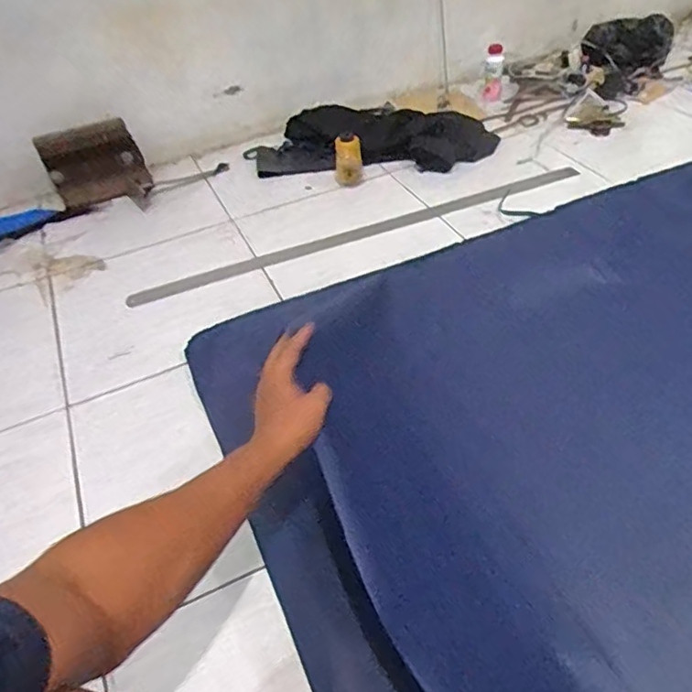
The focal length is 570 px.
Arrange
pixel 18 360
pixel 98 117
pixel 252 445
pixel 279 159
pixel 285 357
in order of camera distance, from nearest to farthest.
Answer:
pixel 252 445, pixel 285 357, pixel 18 360, pixel 98 117, pixel 279 159

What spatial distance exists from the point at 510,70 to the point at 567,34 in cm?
32.2

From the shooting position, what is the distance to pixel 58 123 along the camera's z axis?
1286 millimetres

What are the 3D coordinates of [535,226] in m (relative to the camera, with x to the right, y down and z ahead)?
(0.354, -0.224, 1.078)

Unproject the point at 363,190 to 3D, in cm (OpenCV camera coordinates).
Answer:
(4.2, -36.6, 135.6)

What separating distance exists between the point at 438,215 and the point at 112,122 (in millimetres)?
761

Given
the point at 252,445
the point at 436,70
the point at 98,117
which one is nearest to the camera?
the point at 252,445

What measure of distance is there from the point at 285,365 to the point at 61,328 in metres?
0.612

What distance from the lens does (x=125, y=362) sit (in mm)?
983

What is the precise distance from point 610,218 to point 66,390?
102.6 centimetres

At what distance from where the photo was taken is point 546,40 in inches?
71.33

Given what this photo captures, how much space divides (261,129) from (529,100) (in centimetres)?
74.4

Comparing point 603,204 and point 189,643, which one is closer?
point 189,643

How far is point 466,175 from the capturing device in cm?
134.9

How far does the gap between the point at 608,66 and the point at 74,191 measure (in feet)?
4.762

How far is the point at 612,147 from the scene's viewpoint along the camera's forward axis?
4.545 ft

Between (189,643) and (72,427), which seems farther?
(72,427)

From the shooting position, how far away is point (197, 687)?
0.610 metres

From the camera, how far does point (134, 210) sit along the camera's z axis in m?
1.298

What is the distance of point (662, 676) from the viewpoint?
578 mm

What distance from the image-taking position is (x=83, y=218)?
1.286m

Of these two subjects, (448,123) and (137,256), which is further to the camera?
(448,123)

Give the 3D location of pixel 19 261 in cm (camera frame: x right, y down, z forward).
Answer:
(-65.5, -17.0, 115.3)
